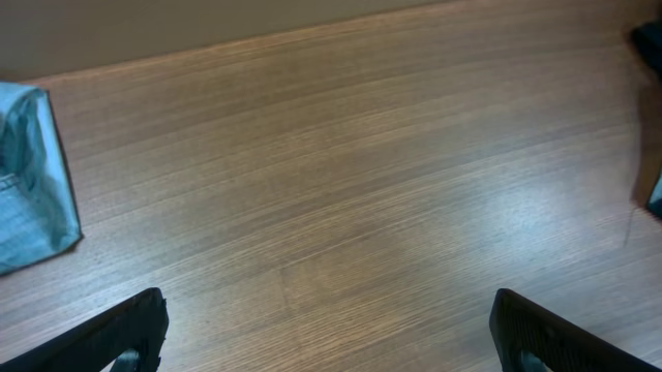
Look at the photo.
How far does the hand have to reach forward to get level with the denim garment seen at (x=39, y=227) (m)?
0.191 m.
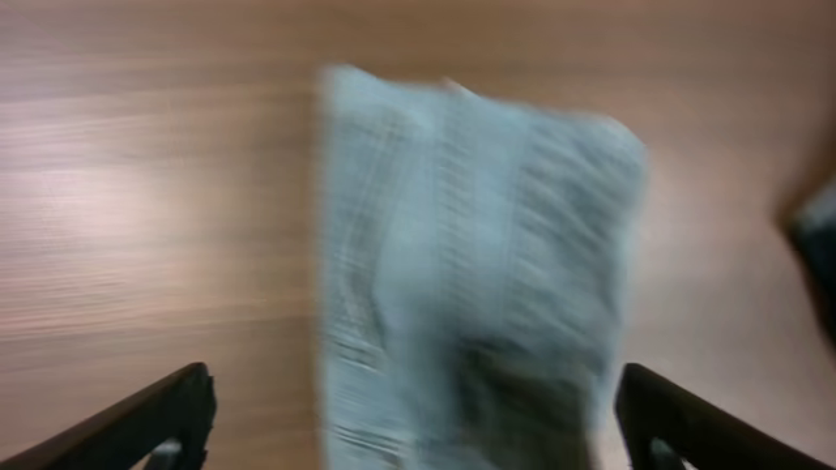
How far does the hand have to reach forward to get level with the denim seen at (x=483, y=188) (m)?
0.209 m.
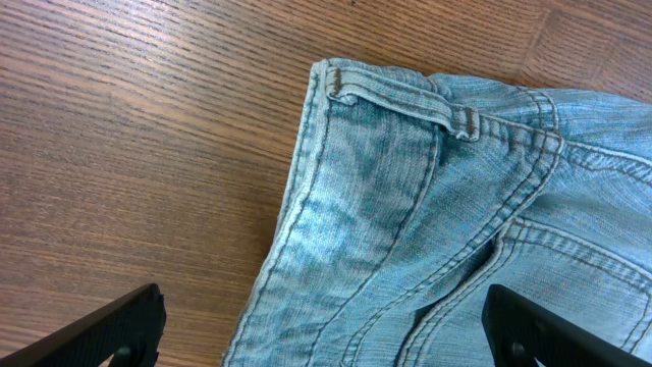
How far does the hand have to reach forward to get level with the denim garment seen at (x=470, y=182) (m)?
0.051 m.
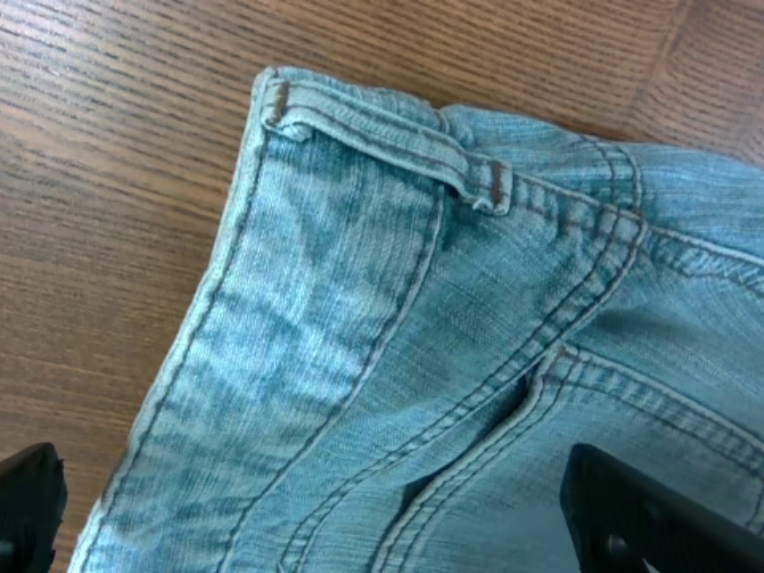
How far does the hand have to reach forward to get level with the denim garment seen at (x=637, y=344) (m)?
0.058 m.
